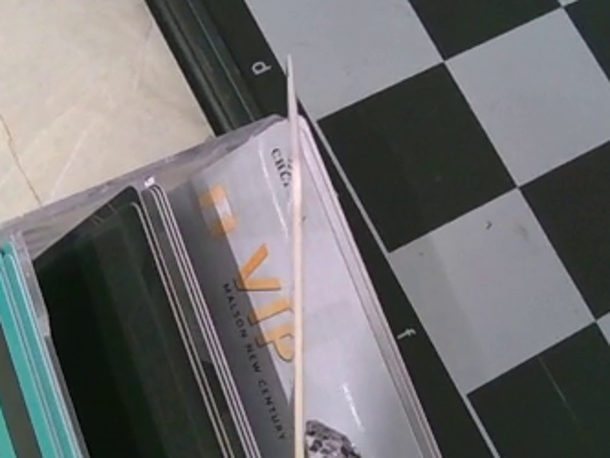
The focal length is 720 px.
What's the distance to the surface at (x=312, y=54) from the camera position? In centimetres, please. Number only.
19.3
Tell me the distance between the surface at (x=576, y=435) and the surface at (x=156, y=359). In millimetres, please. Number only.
104
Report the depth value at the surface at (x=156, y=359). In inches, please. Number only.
6.2
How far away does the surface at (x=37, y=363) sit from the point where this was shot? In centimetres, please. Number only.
15.9
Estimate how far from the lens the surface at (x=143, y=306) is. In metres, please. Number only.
0.158
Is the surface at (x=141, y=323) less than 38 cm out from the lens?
yes
